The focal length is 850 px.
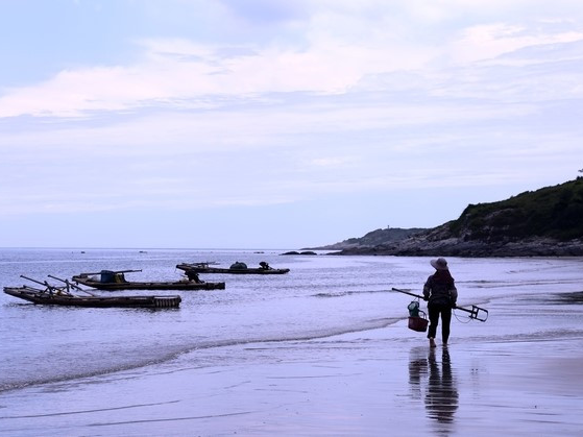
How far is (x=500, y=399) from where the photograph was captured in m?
10.8

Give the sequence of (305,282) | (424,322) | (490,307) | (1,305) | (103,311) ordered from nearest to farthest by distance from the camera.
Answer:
(424,322)
(490,307)
(103,311)
(1,305)
(305,282)

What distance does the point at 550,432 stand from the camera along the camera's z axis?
340 inches

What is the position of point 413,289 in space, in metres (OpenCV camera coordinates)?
(7.12, 4.14, 49.38)

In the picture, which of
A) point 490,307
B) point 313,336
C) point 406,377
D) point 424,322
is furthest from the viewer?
point 490,307

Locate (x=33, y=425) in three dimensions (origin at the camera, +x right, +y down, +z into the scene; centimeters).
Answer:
(-319, 256, 1060)

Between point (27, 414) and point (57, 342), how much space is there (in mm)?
13174

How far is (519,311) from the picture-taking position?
28469 mm

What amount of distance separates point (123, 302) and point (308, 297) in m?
10.0

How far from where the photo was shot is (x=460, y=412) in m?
9.97

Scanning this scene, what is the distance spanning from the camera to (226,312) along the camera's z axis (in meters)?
35.4

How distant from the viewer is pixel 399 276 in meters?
70.5

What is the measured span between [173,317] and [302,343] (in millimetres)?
13832

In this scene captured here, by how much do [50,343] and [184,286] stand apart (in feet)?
98.2

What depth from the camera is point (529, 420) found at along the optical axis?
9267mm

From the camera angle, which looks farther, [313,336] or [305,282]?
[305,282]

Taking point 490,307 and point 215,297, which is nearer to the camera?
point 490,307

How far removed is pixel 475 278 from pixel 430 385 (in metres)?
48.8

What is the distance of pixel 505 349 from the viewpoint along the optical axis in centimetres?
1686

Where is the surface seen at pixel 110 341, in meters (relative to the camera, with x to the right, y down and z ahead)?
(-5.09, 3.46, 23.99)

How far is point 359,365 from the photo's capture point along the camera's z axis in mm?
14996

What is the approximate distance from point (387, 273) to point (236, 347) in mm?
59773

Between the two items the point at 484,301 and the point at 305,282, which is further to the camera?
the point at 305,282
